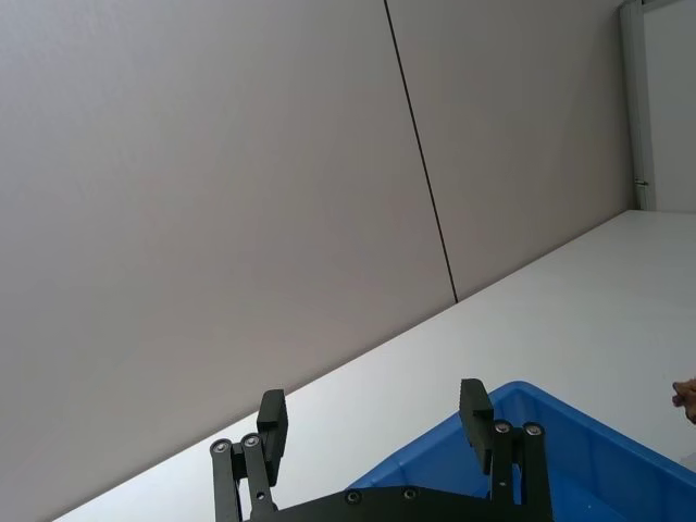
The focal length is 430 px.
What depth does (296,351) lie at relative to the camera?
1.775 feet

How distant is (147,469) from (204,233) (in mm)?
272

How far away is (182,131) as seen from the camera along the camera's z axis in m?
0.453

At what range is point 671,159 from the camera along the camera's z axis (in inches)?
26.86

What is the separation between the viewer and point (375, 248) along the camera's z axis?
57.4cm

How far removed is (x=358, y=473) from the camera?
0.395 meters

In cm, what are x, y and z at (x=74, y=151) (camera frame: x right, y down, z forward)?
(-26.7, -10.0, 41.2)

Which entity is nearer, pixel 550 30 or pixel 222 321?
pixel 222 321

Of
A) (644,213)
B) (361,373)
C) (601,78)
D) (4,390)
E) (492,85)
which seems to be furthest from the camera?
(644,213)

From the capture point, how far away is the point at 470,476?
323mm

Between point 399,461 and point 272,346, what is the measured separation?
0.862 feet

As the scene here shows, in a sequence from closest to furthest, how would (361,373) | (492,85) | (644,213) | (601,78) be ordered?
1. (361,373)
2. (492,85)
3. (601,78)
4. (644,213)

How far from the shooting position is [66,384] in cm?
42.6

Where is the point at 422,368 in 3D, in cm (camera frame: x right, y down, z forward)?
(8.8, 13.8, 51.9)

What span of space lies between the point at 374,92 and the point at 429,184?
0.474 feet

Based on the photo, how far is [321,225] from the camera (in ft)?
1.751

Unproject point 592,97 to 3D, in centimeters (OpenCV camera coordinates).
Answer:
(39.9, -25.9, 69.9)

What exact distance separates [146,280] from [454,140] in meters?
0.437

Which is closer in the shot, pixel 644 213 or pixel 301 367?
pixel 301 367

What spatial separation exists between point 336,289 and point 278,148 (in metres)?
0.190

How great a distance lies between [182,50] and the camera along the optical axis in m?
0.443

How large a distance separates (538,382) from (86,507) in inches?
19.22

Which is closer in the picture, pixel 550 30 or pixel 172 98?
pixel 172 98
